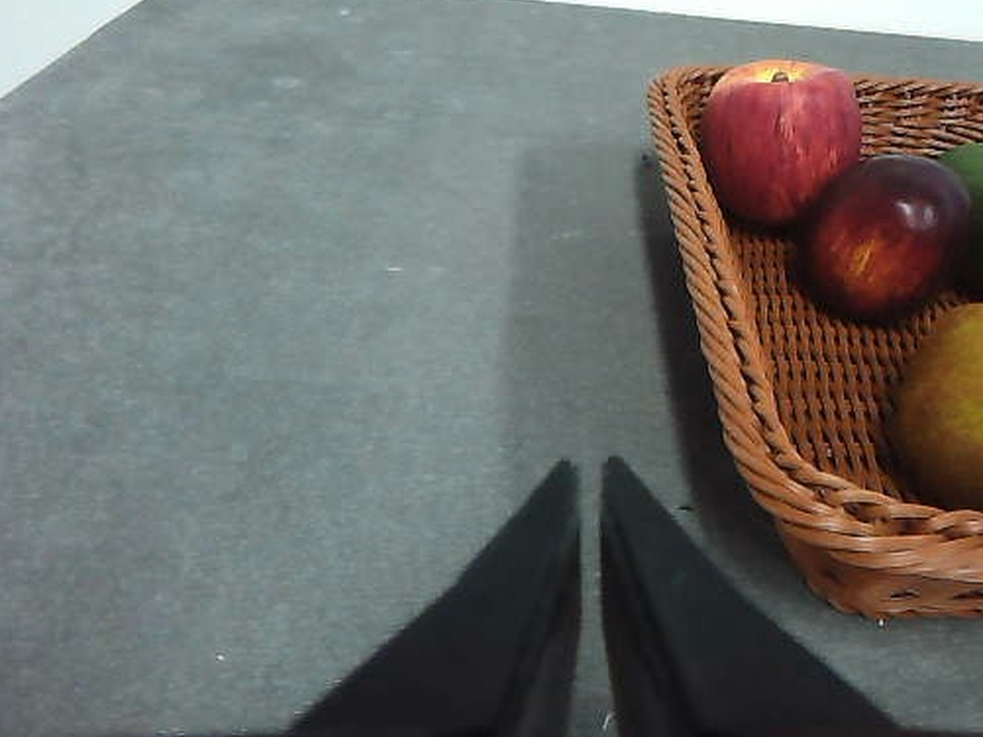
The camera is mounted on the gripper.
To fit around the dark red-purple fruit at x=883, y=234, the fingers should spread 5.7 centimeters.
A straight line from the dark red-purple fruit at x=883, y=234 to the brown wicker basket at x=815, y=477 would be 14.5 centimeters long.
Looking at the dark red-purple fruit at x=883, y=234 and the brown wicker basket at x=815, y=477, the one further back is the dark red-purple fruit.
